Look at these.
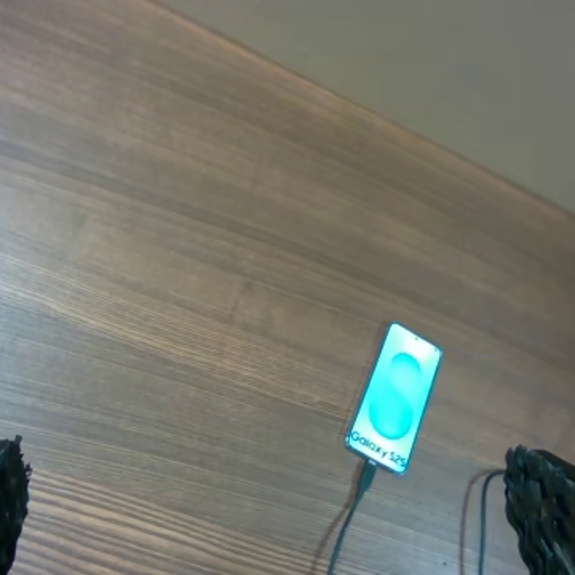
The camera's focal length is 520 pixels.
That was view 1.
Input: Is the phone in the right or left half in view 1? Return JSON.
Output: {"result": "right"}
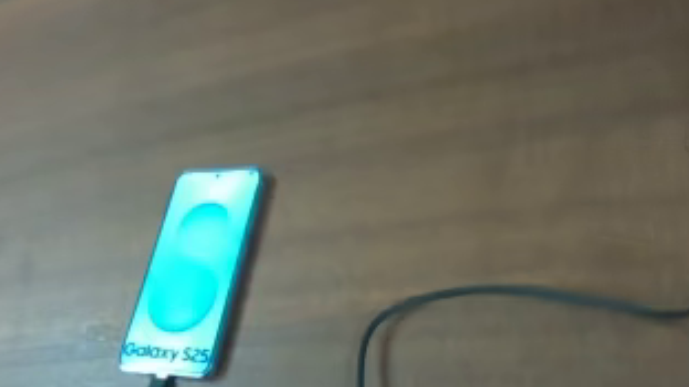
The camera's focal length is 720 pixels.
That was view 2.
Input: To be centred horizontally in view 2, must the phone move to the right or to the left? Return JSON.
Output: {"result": "right"}
